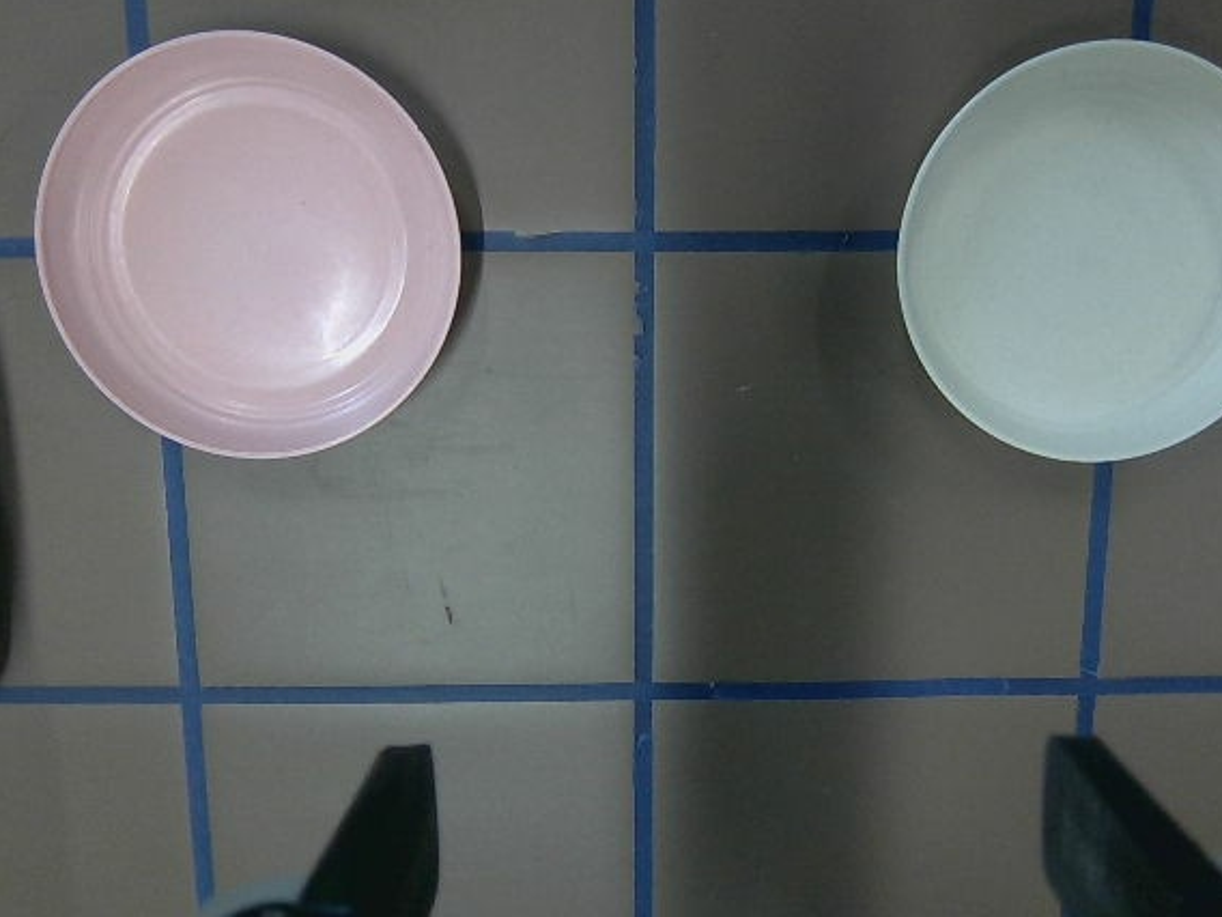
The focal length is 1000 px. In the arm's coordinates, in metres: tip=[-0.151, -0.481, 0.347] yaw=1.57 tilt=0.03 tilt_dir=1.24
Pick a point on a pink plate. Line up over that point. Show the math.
Pink plate: at (248, 242)
Going straight down, the gripper lands at: (667, 431)
Gap right in the picture ≈ -0.205 m
Gap up in the picture ≈ 0.100 m
Picture right, in the arm's axes = (cos(yaw), sin(yaw)) = (cos(1.57), sin(1.57)) = (0.001, 1.000)
Picture up, in the arm's axes = (-sin(yaw), cos(yaw)) = (-1.000, 0.001)
Move = gap right × picture right + gap up × picture up = -0.205 × (0.001, 1.000) + 0.100 × (-1.000, 0.001) = (-0.100, -0.205) m
Target = tip + move = (-0.151, -0.481) + (-0.100, -0.205) = (-0.251, -0.686) m
Length of the move = √((-0.100)² + (-0.205)²) = 0.228 m
Already lined up (within 0.02 m)? 0.228 ≥ 0.02, so no
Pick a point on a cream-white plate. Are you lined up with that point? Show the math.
Cream-white plate: at (1102, 250)
Going straight down, the gripper lands at: (667, 431)
Gap right in the picture ≈ 0.219 m
Gap up in the picture ≈ 0.087 m
Picture right, in the arm's axes = (cos(yaw), sin(yaw)) = (cos(1.57), sin(1.57)) = (0.001, 1.000)
Picture up, in the arm's axes = (-sin(yaw), cos(yaw)) = (-1.000, 0.001)
Move = gap right × picture right + gap up × picture up = 0.219 × (0.001, 1.000) + 0.087 × (-1.000, 0.001) = (-0.087, 0.219) m
Target = tip + move = (-0.151, -0.481) + (-0.087, 0.219) = (-0.238, -0.262) m
Length of the move = √((-0.087)² + 0.219²) = 0.236 m
Lined up (within 0.02 m)? 0.236 ≥ 0.02, so no
